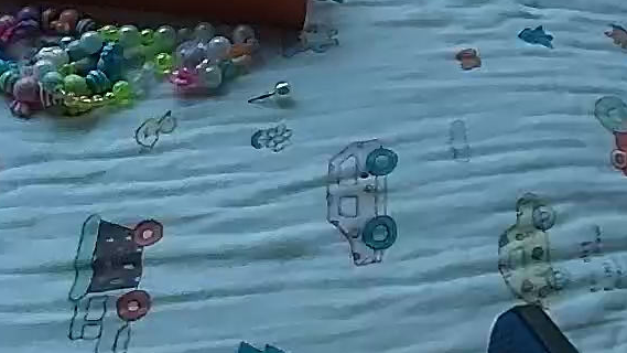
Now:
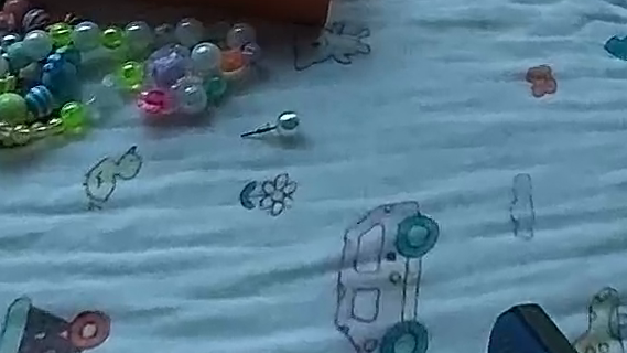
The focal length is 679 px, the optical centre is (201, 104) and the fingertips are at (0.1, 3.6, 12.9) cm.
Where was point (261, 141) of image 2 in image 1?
[262, 104]
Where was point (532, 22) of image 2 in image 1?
[462, 20]
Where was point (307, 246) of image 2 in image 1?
[303, 170]
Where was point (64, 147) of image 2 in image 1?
[117, 113]
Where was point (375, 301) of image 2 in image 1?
[355, 204]
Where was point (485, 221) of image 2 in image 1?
[433, 151]
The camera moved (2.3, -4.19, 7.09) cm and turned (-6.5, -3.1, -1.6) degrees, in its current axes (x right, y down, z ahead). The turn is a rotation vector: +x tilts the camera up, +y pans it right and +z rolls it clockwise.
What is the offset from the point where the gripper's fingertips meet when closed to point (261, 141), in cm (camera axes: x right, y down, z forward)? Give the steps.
Match in image 1: (262, 104)
Lens distortion: small
With the camera's turn undone = (262, 104) rotated by (6.5, 3.1, 1.6) degrees = (301, 29)
Parallax in y = 29 - 141 = -112 px
Pixels from centre = 29 - 104 = -75 px
Depth = (focal length * move down - pixels from centre * move ahead) / parallax = (679 * (-4.19) - (-75) * 7.09) / (-112) = (-2845.01 - (-531.75)) / (-112) = -2313.26 / (-112) = 20.7 cm
Right of the camera = (x - centre x) * depth / focal length = (261 - 201) * 20.7 / 679 = 1.8 cm
Down from the camera = (y - centre y) * depth / focal length = (141 - 104) * 20.7 / 679 = 1.1 cm
Offset = (right, down, depth) - fingertips = (1.8, 1.1, 20.7) - (0.1, 3.6, 12.9) = (1.7, -2.5, 7.8) cm
Between the fingers? no
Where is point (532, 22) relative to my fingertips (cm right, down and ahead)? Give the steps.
Match in image 1: (462, 20)
Lens distortion: significant, but it mostly cancels in the depth
With the camera's turn undone = (462, 20) rotated by (6.5, 3.1, 1.6) degrees = (515, -54)
Parallax in y = -54 - 22 = -76 px
Pixels from centre = -54 - 104 = -158 px
Depth = (focal length * move down - pixels from centre * move ahead) / parallax = (679 * (-4.19) - (-158) * 7.09) / (-76) = (-2845.01 - (-1120.22)) / (-76) = -1724.79 / (-76) = 22.7 cm
Right of the camera: about 12.1 cm
Down from the camera: about -3.0 cm
Offset = (right, down, depth) - fingertips = (12.1, -3.0, 22.7) - (0.1, 3.6, 12.9) = (12.0, -6.6, 9.8) cm
Between the fingers? no
